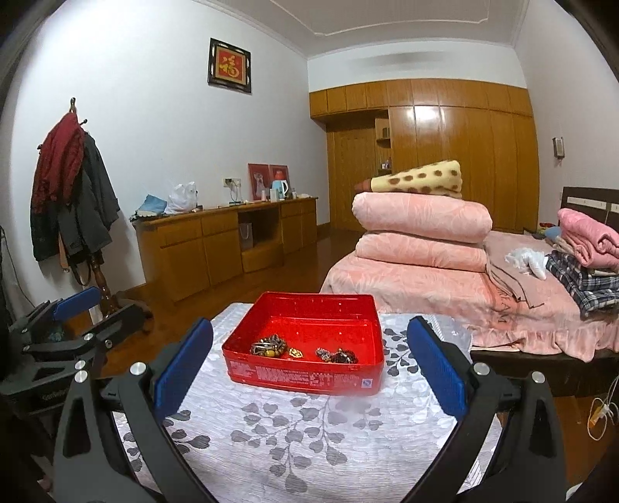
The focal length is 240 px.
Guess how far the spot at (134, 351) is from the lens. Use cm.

Roughly 104.8 centimeters from the viewpoint.

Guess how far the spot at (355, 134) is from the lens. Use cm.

The spot at (355, 134) sits about 371.7 centimeters away.

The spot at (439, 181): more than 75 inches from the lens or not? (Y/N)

N

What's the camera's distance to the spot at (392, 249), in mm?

It's 1011 millimeters away.

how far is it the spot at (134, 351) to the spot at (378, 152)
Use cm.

About 391.3 centimeters, straight-line.

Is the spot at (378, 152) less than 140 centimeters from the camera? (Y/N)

N

